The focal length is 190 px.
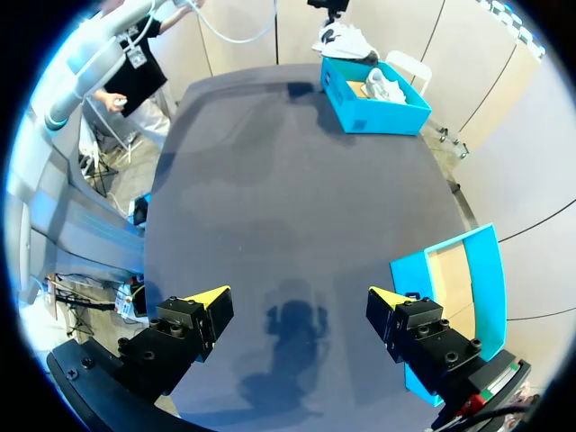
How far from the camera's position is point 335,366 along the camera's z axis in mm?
329

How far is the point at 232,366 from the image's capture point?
0.318m

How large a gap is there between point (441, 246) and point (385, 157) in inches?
13.33

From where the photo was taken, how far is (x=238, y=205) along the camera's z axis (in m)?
0.452

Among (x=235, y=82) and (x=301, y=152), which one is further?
(x=235, y=82)

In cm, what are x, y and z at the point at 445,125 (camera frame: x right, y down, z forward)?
(181.5, -120.5, 163.6)

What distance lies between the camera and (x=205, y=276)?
389mm

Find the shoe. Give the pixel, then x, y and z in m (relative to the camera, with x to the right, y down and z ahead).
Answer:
(373, 94), at (0.283, -0.488, 0.574)

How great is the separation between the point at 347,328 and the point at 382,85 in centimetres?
79.3

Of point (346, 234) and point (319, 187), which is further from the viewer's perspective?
point (319, 187)

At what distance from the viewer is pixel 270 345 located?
1.130 feet

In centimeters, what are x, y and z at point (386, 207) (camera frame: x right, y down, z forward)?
(22.6, -3.7, 46.4)

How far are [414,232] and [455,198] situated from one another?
5.088 feet

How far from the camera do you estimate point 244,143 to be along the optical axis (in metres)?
0.521

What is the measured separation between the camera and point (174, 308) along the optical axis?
0.063 m

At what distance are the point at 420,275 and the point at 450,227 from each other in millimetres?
298

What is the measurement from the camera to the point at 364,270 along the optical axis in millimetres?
408

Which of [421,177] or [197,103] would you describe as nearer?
[421,177]
